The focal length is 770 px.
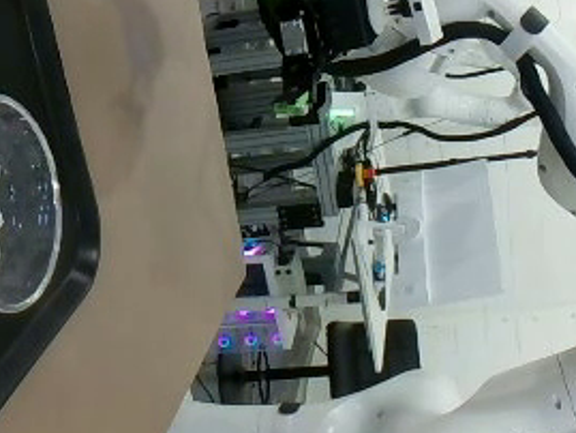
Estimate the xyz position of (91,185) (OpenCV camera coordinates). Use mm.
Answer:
(-157, -26, 599)

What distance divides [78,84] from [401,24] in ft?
1.024

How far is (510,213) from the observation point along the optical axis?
4208 millimetres

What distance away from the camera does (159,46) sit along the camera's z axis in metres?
0.800

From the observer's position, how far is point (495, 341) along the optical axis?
421.2 centimetres

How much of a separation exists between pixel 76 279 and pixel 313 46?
296 mm

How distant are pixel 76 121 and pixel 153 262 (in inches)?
8.79

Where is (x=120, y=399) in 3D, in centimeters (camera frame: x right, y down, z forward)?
(-15.3, 16.5, 67.5)

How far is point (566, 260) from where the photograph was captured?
422.6 centimetres

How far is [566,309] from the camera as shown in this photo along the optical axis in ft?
14.172

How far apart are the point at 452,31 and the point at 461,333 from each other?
3761 mm

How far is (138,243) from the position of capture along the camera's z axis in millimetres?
728

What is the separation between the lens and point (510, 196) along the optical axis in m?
4.176

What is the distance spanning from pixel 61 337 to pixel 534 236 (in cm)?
396.9

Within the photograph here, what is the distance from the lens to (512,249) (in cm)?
427.8

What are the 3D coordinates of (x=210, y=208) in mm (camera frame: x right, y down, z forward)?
(-96, -10, 951)

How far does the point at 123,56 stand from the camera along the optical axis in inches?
27.76
